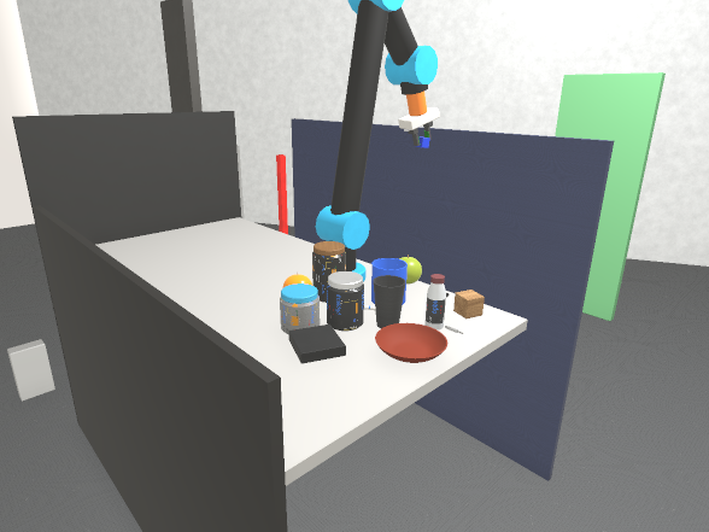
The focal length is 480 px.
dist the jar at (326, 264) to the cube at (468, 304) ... 0.36m
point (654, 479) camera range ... 1.60m
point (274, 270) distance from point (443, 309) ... 0.57m
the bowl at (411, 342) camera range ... 1.03m
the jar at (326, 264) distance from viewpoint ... 1.18m
